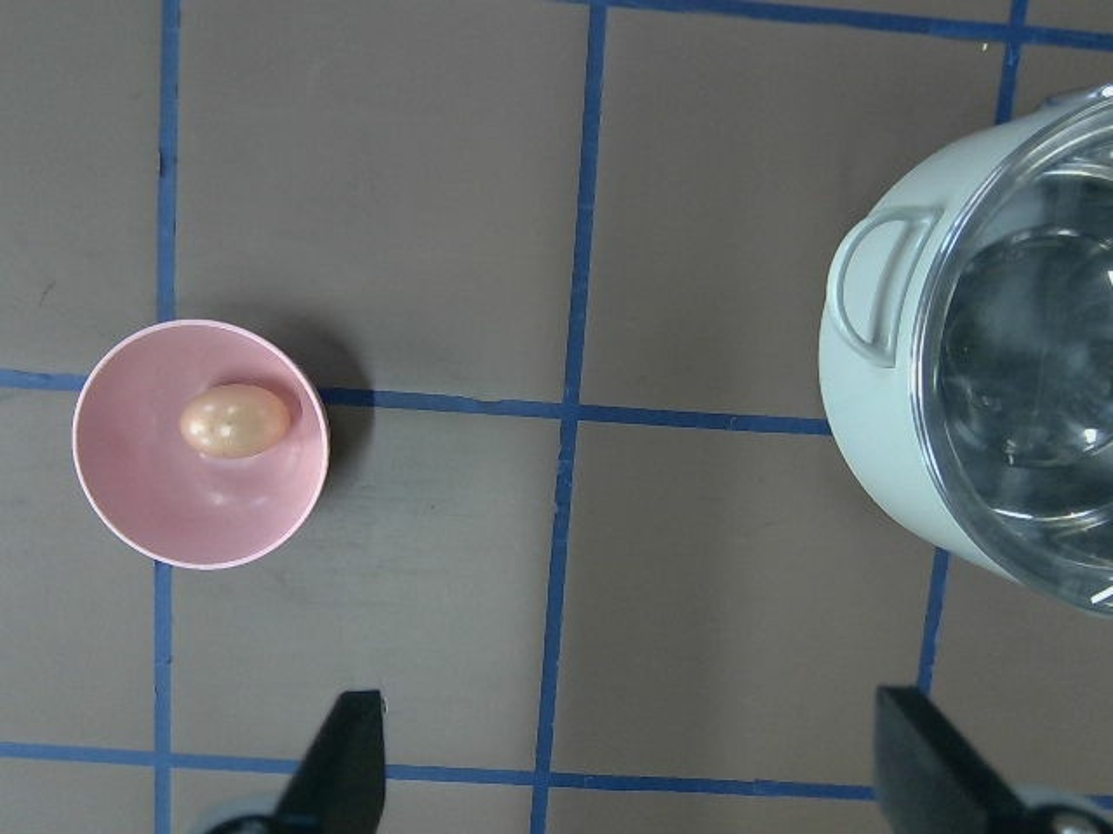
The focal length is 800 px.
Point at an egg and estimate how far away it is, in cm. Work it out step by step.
Pixel: (233, 421)
Edge pixels: (179, 421), (289, 421)
Apparent size = 289 - 179 = 110 px
Actual size ≈ 5.8 cm
Distance from the camera = focal length × actual size / apparent size = 800 × 5.8 / 110 = 42.2 cm
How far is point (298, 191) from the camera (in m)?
0.466
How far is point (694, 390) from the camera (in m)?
0.486
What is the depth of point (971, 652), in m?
0.512
